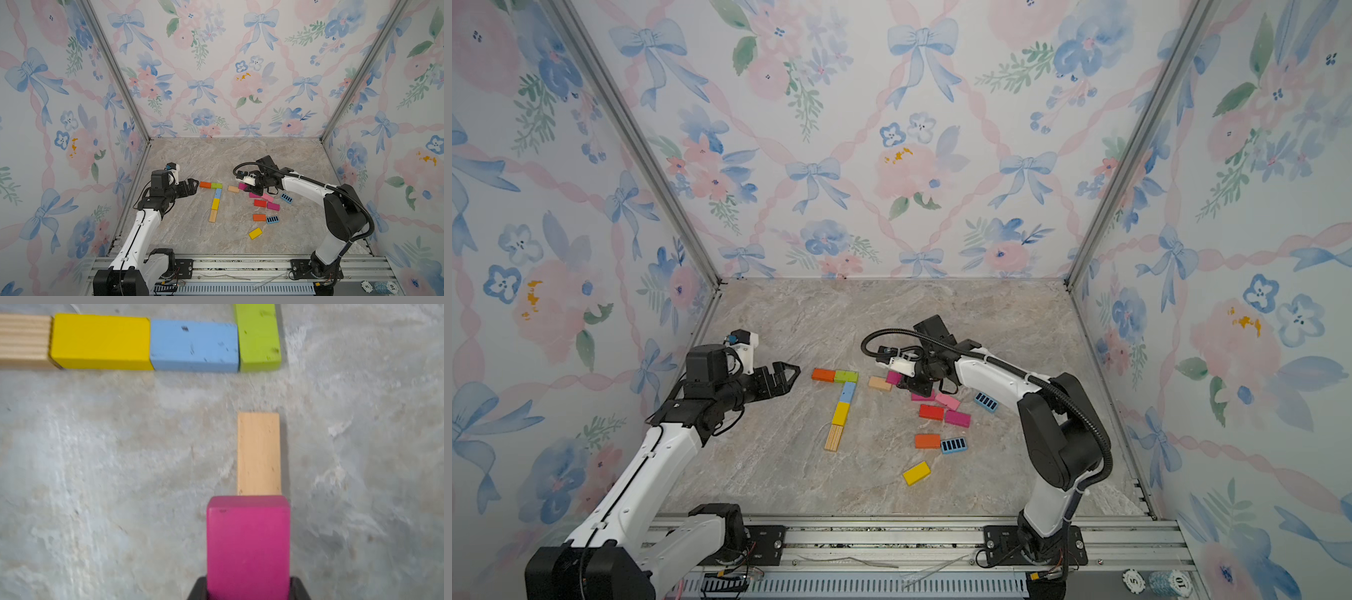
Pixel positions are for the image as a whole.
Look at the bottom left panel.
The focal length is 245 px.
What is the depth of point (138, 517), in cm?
16.5
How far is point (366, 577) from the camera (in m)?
0.18
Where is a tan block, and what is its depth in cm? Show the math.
Position in the image: (258, 453)
Edge pixels: (237, 453), (281, 453)
Size in pixels = 281 - 237 = 44 px
Physical size ≈ 3.0 cm
Distance from the camera = focal length * physical size / size in pixels = 245 * 3.0 / 44 = 16.7 cm
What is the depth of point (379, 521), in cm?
19.0
